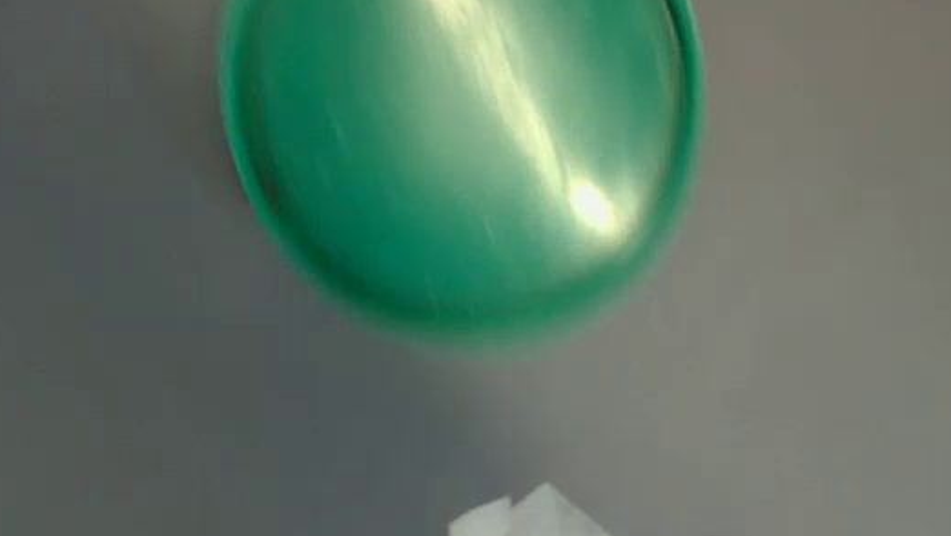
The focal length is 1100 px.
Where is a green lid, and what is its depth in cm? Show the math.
Pixel: (460, 77)
Endpoints: (224, 113), (698, 113)
Apparent span = 698 - 224 = 474 px
Actual span: about 8.7 cm
Distance = focal length * actual span / apparent span = 1100 * 8.7 / 474 = 20.2 cm
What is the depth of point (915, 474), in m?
0.23
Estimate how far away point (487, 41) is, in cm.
19.9
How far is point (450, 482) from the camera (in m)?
0.22
